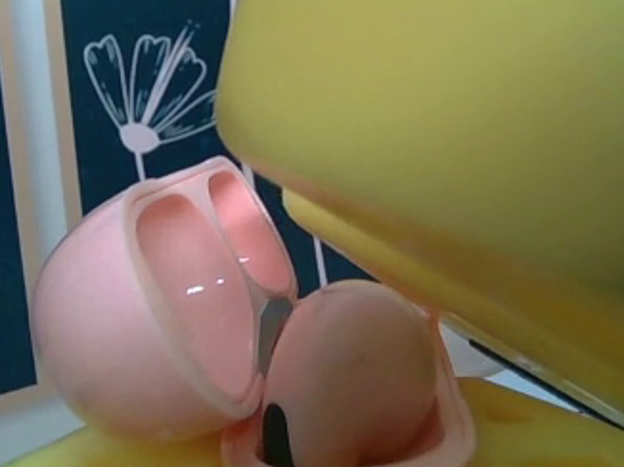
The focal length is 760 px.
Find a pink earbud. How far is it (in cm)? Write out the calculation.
Pixel: (353, 366)
Edge pixels: (268, 375), (435, 375)
Size in the image = 435 - 268 = 167 px
True size ≈ 1.6 cm
Depth = focal length × true size / size in the image = 760 × 1.6 / 167 = 7.3 cm
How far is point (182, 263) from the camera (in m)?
0.075
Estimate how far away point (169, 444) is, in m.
0.070
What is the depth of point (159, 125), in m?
0.559
